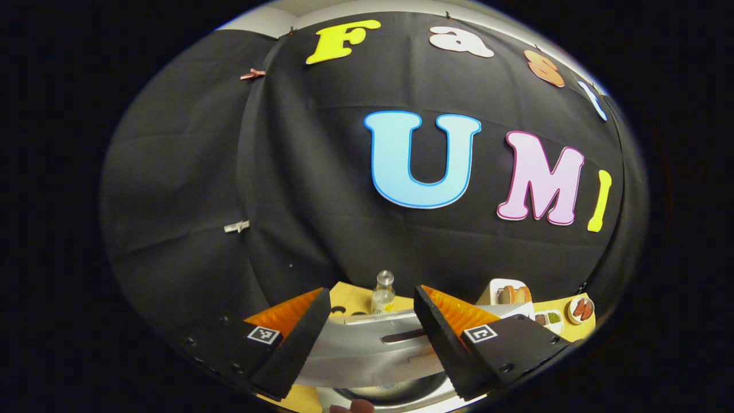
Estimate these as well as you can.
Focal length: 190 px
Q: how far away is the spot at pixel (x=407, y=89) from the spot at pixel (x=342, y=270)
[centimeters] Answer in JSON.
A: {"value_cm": 70.0}
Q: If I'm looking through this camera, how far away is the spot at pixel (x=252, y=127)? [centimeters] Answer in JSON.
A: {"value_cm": 52.5}
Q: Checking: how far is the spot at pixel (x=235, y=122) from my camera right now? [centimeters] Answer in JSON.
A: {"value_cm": 47.8}
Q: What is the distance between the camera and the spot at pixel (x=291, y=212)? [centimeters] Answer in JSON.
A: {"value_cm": 60.3}
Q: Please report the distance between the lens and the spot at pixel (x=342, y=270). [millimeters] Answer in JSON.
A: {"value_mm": 622}
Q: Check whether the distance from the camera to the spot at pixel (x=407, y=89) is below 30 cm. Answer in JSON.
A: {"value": false}
